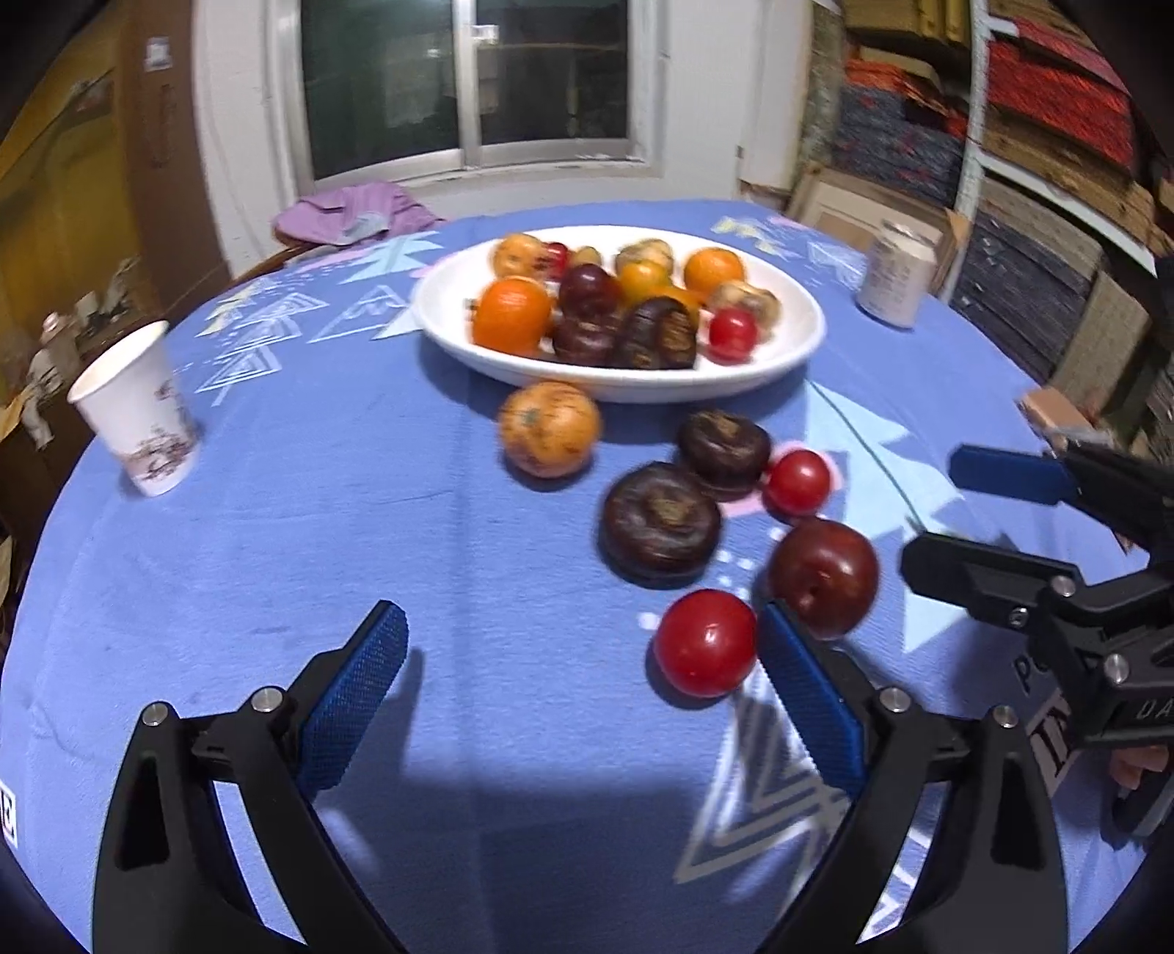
To slide the purple garment at (x=352, y=213) to the nearest side edge of the photo, which way should it move, right or left?
Answer: left
Relative to the purple garment at (x=352, y=213), is steering to the left a move away from or toward it?
Answer: toward
